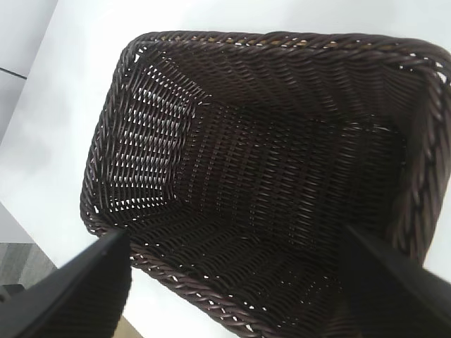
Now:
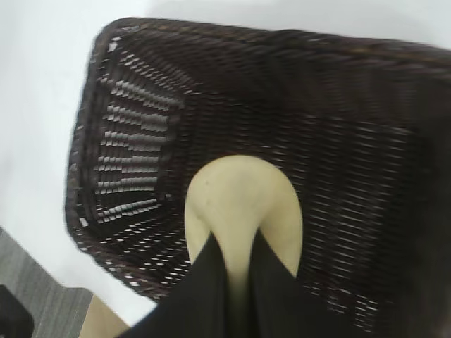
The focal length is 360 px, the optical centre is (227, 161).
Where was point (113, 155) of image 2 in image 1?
[129, 153]
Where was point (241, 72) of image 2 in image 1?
[241, 76]
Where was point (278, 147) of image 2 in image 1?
[274, 148]
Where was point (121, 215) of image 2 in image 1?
[131, 207]
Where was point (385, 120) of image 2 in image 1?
[367, 119]
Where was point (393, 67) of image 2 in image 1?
[357, 56]
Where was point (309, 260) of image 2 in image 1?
[299, 248]
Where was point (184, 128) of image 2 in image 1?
[194, 134]
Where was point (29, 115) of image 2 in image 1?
[60, 130]
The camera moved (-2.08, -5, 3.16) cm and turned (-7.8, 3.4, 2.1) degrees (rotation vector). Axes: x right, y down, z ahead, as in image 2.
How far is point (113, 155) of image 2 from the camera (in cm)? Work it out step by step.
Match in image 1: (129, 153)
Lens distortion: small
With the camera's turn undone = (129, 153) rotated by (7.8, -3.4, -2.1) degrees = (103, 107)
Parallax in y = 107 - 155 = -48 px
Pixels from centre = 107 - 161 = -54 px
Depth = (focal length * move down - pixels from centre * move ahead) / parallax = (360 * (-5) - (-54) * 3.16) / (-48) = (-1800 - (-170.64)) / (-48) = -1629.36 / (-48) = 33.9 cm
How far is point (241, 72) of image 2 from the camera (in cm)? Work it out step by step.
Match in image 1: (241, 76)
Lens distortion: small
With the camera's turn undone = (241, 76) rotated by (7.8, -3.4, -2.1) degrees = (216, 22)
Parallax in y = 22 - 72 = -50 px
Pixels from centre = 22 - 161 = -139 px
Depth = (focal length * move down - pixels from centre * move ahead) / parallax = (360 * (-5) - (-139) * 3.16) / (-50) = (-1800 - (-439.24)) / (-50) = -1360.76 / (-50) = 27.2 cm
